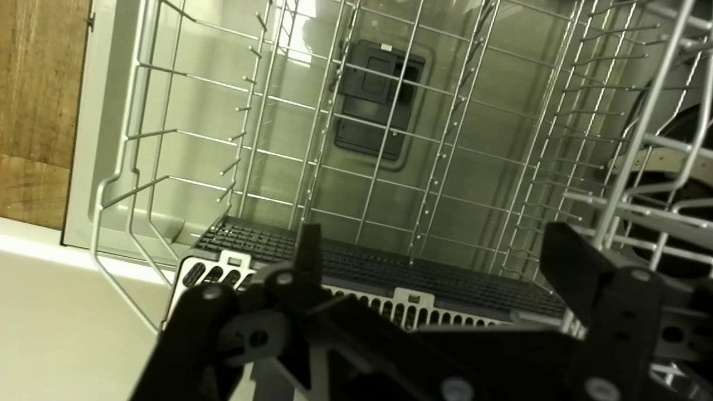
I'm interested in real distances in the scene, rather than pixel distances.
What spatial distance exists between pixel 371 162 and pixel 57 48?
1.742 ft

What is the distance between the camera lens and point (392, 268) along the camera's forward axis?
47.1 centimetres

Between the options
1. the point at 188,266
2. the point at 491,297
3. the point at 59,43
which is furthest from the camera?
the point at 59,43

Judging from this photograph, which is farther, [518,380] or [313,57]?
[313,57]

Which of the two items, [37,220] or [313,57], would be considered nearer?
[313,57]

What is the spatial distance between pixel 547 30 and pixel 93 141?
1.986 ft

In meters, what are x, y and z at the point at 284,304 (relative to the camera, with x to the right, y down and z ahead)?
(-0.019, 0.027, 0.105)

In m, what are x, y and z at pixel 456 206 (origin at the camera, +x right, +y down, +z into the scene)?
(0.143, 0.008, 0.599)

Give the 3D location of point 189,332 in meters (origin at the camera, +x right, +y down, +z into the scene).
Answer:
(-0.038, 0.030, 0.092)

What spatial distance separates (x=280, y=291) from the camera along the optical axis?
109 millimetres

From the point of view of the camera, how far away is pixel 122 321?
1.699 ft

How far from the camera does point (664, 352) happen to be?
0.382 ft

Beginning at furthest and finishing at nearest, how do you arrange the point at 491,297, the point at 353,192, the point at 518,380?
1. the point at 353,192
2. the point at 491,297
3. the point at 518,380

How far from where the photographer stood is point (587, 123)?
585mm

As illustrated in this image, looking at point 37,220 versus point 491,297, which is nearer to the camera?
point 491,297

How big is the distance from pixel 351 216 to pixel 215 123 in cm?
22.3

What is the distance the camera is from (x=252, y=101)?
0.542 metres

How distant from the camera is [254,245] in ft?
1.384

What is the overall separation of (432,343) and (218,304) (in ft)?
0.172

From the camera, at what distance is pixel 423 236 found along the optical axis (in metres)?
0.602

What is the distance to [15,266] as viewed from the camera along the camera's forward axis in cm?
56.8

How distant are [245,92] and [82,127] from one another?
199 mm

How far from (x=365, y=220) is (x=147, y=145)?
30.6cm
